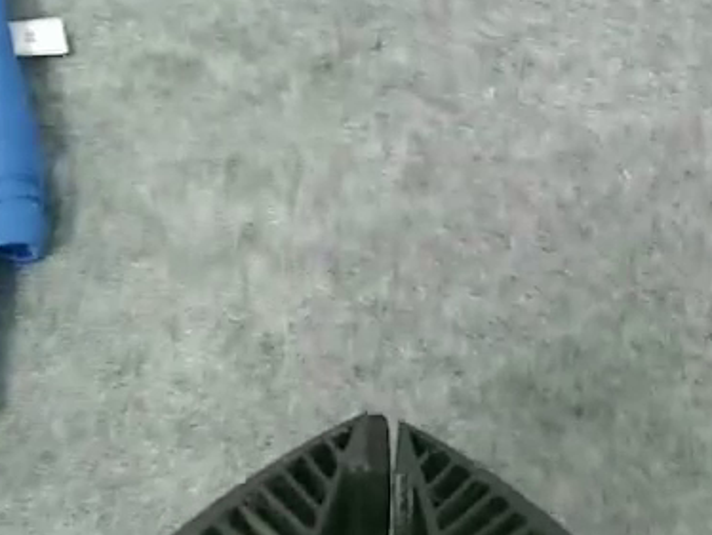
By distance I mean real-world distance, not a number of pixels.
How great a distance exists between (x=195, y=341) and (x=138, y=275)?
0.026m

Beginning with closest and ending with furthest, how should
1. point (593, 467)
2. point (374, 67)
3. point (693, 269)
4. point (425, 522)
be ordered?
point (425, 522), point (593, 467), point (693, 269), point (374, 67)

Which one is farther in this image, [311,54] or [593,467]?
[311,54]

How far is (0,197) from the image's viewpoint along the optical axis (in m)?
0.239

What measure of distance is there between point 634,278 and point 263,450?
0.118 metres

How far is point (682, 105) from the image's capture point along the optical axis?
0.901 feet

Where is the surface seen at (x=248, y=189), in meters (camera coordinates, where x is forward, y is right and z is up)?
(0.261, -0.032, 0.023)

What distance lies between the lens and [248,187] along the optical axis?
26.1 centimetres

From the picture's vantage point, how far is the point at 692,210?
259 millimetres

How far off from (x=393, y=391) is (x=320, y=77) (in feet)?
0.349

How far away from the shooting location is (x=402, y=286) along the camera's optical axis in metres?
0.247

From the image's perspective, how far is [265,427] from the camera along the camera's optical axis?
229 mm

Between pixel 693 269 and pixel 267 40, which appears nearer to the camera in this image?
pixel 693 269

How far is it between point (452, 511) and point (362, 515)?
1.5cm

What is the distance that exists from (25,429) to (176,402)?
0.122ft

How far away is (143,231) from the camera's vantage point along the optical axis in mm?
254

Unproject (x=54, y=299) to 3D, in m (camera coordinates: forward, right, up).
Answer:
(0.245, -0.082, -0.009)

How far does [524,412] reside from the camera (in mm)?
231

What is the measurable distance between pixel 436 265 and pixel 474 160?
38 millimetres

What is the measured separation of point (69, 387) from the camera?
23.4 centimetres

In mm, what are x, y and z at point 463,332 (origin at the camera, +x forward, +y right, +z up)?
(241, 30, -18)

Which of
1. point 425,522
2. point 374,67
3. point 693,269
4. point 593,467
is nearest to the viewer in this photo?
point 425,522
